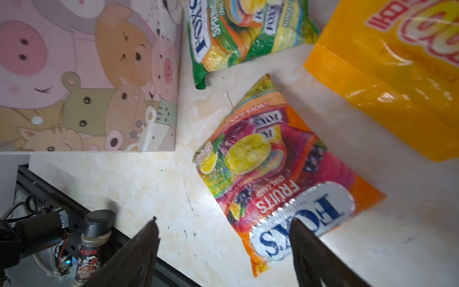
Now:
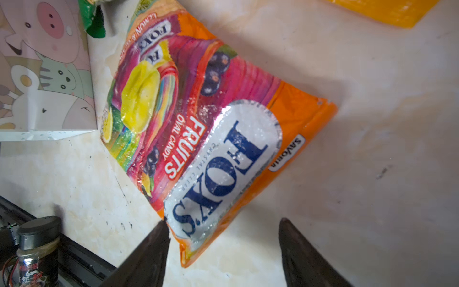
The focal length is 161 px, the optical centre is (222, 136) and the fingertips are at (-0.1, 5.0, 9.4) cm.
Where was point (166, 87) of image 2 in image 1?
[275, 156]
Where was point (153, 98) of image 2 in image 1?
[261, 159]
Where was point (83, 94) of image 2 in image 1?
[172, 124]
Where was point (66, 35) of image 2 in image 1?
[172, 79]
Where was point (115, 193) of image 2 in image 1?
[183, 205]
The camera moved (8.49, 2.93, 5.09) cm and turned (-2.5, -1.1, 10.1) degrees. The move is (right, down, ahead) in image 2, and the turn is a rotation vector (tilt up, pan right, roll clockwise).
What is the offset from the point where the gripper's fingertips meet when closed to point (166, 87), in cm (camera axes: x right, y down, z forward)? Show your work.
In image 1: (275, 156)
Lens distortion: small
Corrected for the turn = (275, 156) rotated by (2.5, 1.1, -10.1) degrees = (280, 139)
Disparity in x = 280 - 166 = 114 px
Pixels from centre = 280 - 222 = 58 px
Depth = (focal length * move right - pixels from centre * move ahead) / disparity = (161 * 8.49 - 58 * 5.09) / 114 = (1366.89 - 295.22) / 114 = 1071.67 / 114 = 9.4 cm
Right of the camera ~ -3.3 cm
Down from the camera ~ -2.7 cm
Offset = (right, down, depth) - fingertips = (-3.3, -2.7, 9.4) - (-0.1, 5.0, 9.4) = (-3.2, -7.7, 0.0) cm
Between the fingers? no
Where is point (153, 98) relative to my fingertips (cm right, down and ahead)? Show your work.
In image 1: (261, 159)
Lens distortion: small
Corrected for the turn = (261, 159) rotated by (2.5, 1.1, -10.1) degrees = (267, 145)
Disparity in x = 267 - 153 = 114 px
Pixels from centre = 267 - 222 = 45 px
Depth = (focal length * move right - pixels from centre * move ahead) / disparity = (161 * 8.49 - 45 * 5.09) / 114 = (1366.89 - 229.05) / 114 = 1137.84 / 114 = 10.0 cm
Right of the camera ~ -4.3 cm
Down from the camera ~ -2.2 cm
Offset = (right, down, depth) - fingertips = (-4.3, -2.2, 10.0) - (-0.1, 5.0, 9.4) = (-4.2, -7.2, 0.6) cm
Between the fingers? no
